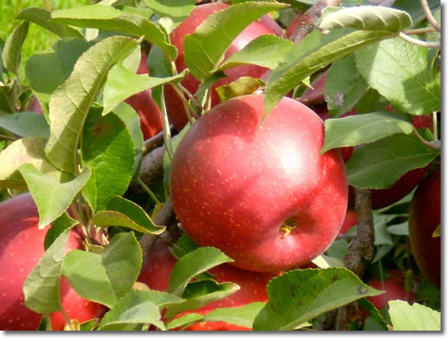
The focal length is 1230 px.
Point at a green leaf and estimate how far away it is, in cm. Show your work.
Location: (81, 98)
Edges: (50, 161), (112, 36)
Apparent size = √((112 − 50)² + (161 − 36)²) = 140 px
True size ≈ 6.2 cm
Distance from the camera = focal length × true size ÷ apparent size = 1230 × 6.2 ÷ 140 = 54.5 cm
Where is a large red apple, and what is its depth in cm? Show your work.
Location: (260, 184)
Edges: (191, 128), (330, 241)
Apparent size = √((330 − 191)² + (241 − 128)²) = 179 px
True size ≈ 7.9 cm
Distance from the camera = focal length × true size ÷ apparent size = 1230 × 7.9 ÷ 179 = 54.3 cm
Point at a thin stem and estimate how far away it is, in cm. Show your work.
Location: (419, 42)
Edges: (398, 35), (440, 46)
Apparent size = √((440 − 398)² + (46 − 35)²) = 43 px
True size ≈ 1.9 cm
Distance from the camera = focal length × true size ÷ apparent size = 1230 × 1.9 ÷ 43 = 54.3 cm
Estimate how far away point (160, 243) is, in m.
0.586
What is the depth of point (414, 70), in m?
0.588
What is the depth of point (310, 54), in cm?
51.8
